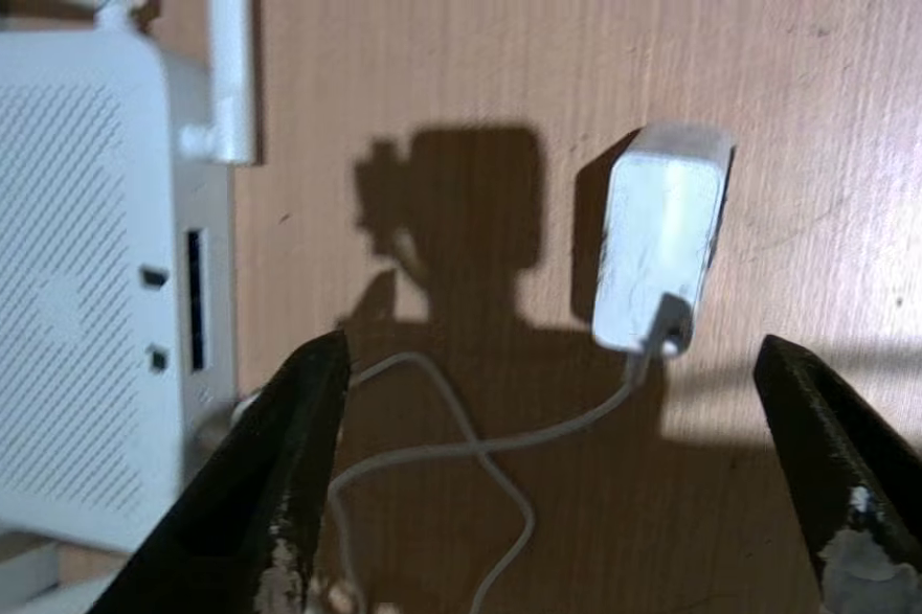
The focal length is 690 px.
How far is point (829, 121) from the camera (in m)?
0.210
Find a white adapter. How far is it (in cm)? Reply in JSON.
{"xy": [669, 171], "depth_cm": 16.4}
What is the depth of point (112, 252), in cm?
25.3
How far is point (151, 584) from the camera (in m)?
0.073
